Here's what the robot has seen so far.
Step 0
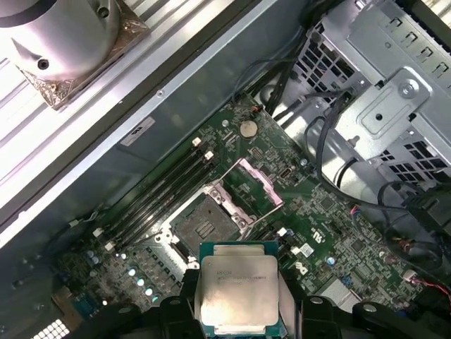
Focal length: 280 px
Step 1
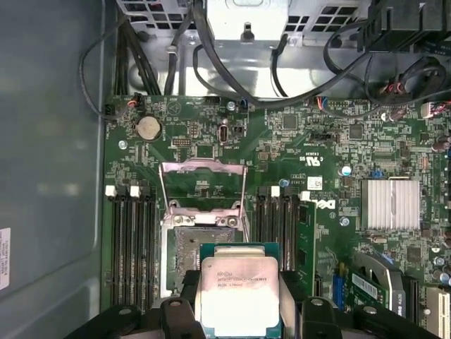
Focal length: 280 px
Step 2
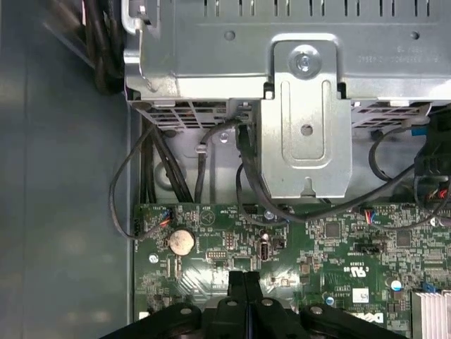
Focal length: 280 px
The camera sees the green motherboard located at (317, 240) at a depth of 227 millimetres.
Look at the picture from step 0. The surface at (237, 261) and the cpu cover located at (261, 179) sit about 170 millimetres from each other.
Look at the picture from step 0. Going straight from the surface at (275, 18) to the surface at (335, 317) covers 224 millimetres.
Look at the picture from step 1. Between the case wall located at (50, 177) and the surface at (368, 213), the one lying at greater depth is the surface at (368, 213).
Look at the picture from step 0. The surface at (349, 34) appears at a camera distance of 248 millimetres.
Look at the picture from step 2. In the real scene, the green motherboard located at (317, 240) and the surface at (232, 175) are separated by 88 millimetres, point to point.
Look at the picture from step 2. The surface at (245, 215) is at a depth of 226 millimetres.
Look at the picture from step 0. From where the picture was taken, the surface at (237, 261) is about 157 millimetres away.
